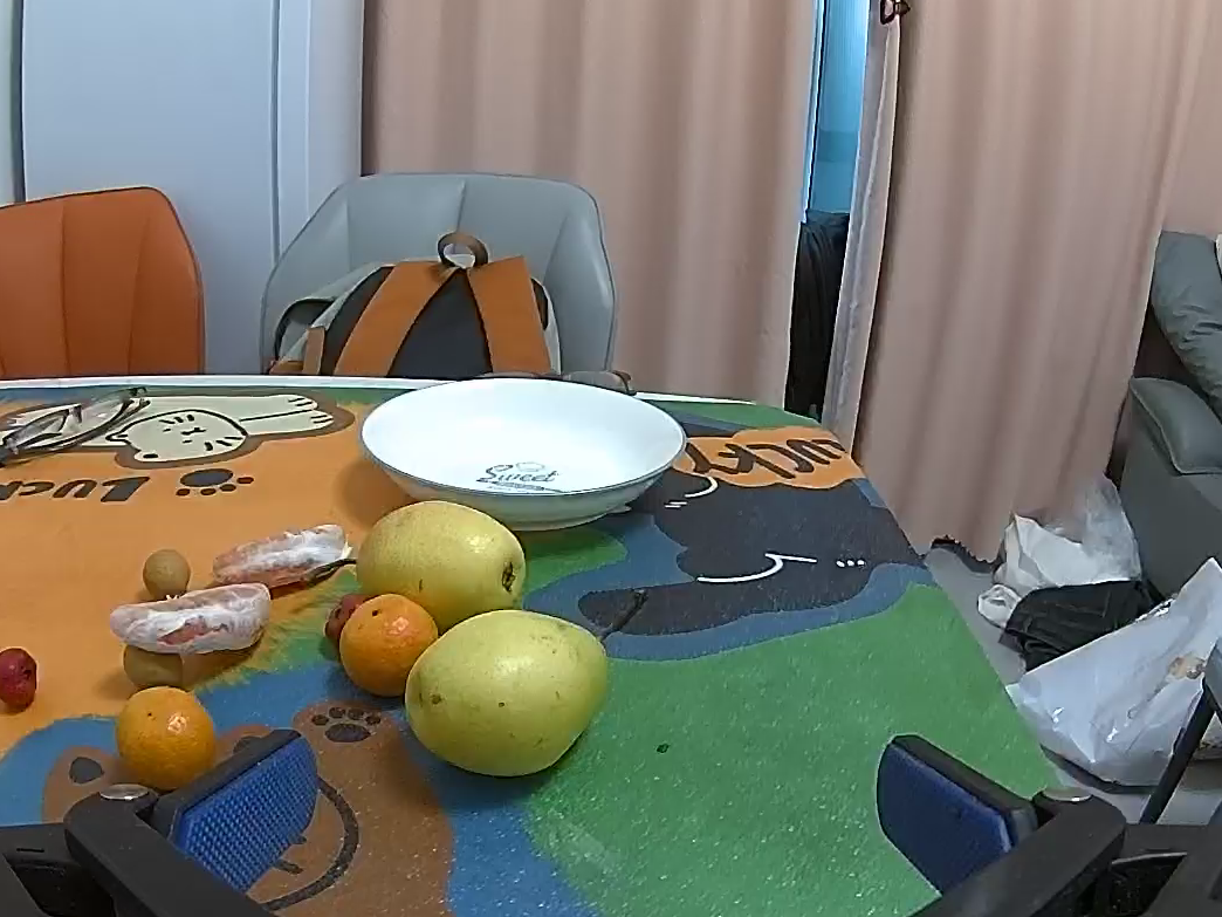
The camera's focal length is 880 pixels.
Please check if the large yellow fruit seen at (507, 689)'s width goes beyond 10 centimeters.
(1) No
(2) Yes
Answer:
1
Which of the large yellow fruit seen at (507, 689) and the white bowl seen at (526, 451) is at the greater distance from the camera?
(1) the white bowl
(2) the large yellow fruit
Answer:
1
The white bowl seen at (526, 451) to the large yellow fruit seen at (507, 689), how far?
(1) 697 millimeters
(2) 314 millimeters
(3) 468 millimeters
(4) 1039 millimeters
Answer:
2
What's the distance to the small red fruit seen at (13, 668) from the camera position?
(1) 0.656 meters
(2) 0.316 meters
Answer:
2
